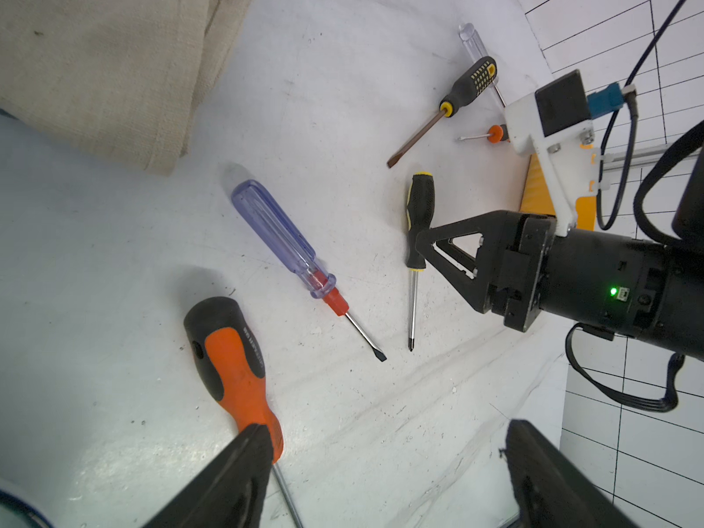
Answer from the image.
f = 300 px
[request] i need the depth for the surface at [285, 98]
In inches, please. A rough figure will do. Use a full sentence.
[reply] The surface at [285, 98] is at a depth of 8 inches.
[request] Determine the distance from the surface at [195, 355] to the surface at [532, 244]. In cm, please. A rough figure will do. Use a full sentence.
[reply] The actual distance between the surface at [195, 355] and the surface at [532, 244] is close to 19 centimetres.
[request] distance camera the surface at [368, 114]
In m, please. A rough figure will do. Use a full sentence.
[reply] From the viewpoint of this photo, the surface at [368, 114] is 0.25 metres away.
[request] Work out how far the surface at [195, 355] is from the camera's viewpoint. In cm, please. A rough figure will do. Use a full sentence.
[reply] Measured from the camera, the surface at [195, 355] is 16 centimetres away.
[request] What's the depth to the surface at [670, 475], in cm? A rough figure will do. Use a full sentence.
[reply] Relative to the camera, the surface at [670, 475] sits at a depth of 50 centimetres.
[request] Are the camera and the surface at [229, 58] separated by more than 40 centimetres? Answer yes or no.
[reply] No.
